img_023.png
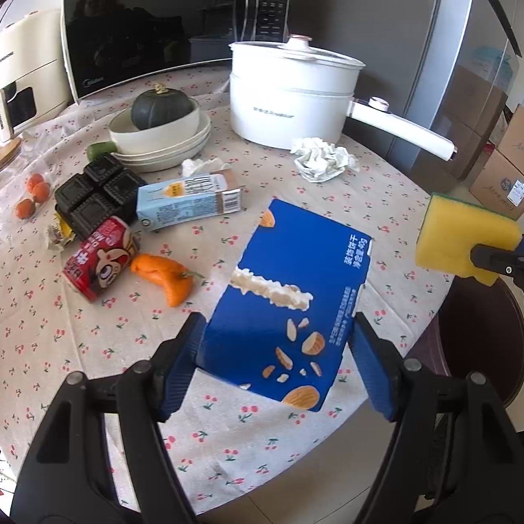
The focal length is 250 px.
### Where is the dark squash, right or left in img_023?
left

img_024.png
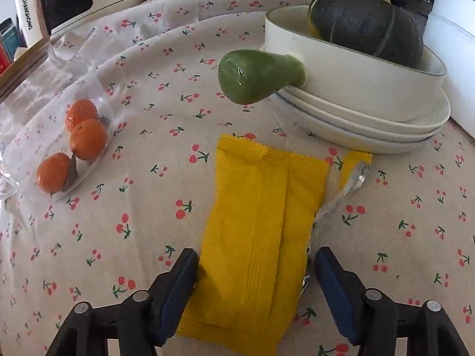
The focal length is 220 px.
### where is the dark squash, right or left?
right

